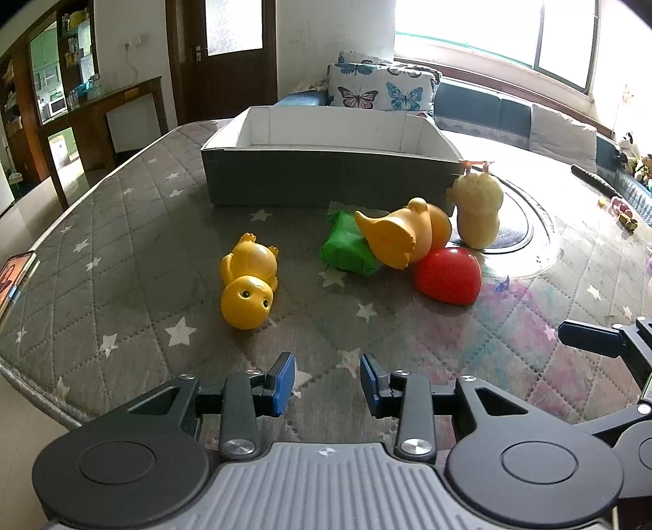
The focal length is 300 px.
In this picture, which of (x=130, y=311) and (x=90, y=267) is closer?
(x=130, y=311)

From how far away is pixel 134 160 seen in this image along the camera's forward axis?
476 millimetres

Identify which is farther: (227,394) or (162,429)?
(227,394)

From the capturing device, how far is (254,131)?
1.397 feet

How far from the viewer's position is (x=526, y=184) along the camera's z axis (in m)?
0.426

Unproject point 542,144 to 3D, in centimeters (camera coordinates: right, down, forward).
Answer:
(143.7, -95.6, 148.9)

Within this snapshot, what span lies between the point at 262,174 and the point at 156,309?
169 mm

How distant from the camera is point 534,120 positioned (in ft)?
4.745

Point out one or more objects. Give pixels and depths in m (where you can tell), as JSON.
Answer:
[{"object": "green toy", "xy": [346, 249], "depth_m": 0.232}, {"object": "red egg-shaped toy", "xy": [448, 275], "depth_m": 0.224}, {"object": "large yellow duck", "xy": [401, 239], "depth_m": 0.213}, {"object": "dark remote", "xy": [593, 182]}, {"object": "grey box", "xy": [326, 179], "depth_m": 0.294}, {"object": "upright pale yellow plush", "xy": [479, 212], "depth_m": 0.256}]

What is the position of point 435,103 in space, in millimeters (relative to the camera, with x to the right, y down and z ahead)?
(681, -1169, 1592)

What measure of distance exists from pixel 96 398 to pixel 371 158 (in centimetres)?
31.3

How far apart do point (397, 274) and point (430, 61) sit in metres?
2.607

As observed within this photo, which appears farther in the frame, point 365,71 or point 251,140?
point 365,71

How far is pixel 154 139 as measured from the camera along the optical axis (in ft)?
6.852

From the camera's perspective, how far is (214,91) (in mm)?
1964

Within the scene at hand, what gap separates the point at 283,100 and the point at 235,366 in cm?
151.5

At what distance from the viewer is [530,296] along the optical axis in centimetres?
23.7

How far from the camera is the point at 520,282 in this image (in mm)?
250
